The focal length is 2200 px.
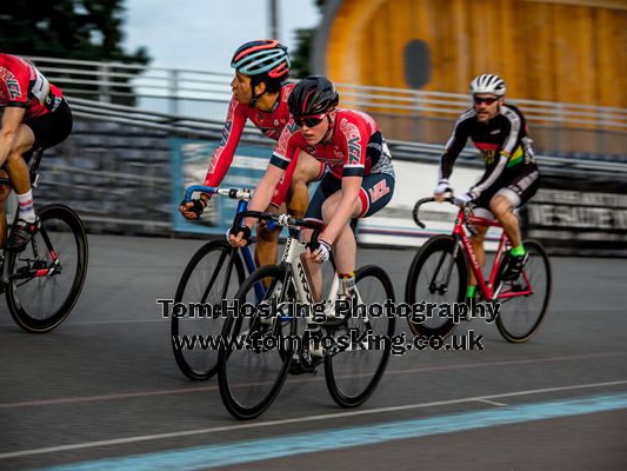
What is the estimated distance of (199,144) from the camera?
3068cm

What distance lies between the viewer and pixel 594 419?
1248 cm

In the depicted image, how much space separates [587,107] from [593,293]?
29.2 meters

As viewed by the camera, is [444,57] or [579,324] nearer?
[579,324]

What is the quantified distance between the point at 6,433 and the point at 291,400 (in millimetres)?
2675

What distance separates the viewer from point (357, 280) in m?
12.4

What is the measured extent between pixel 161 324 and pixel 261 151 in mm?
13465

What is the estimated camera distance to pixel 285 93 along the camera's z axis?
44.6 ft

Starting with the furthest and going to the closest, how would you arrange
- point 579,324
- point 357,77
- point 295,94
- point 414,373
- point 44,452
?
point 357,77
point 579,324
point 414,373
point 295,94
point 44,452

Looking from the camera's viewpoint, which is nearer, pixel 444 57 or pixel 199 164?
pixel 199 164

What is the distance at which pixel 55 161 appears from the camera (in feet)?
97.8

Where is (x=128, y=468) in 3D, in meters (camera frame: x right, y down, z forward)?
(-0.78, 0.98, 9.30)

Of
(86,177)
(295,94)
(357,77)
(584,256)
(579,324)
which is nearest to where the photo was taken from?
(295,94)

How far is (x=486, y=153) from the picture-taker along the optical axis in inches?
698

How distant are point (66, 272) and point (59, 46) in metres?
41.4

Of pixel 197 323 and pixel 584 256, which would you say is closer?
pixel 197 323

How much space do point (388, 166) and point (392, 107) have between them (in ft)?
107

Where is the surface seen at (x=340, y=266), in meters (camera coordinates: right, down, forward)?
(0.15, 0.17, 12.18)

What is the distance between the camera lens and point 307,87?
11.6 meters

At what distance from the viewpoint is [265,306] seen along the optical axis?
11.1 metres

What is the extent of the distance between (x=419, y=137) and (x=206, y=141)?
13556 millimetres

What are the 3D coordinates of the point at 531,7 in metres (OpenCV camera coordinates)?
(5.90, -6.18, 59.58)

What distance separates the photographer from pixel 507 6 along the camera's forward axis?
193ft
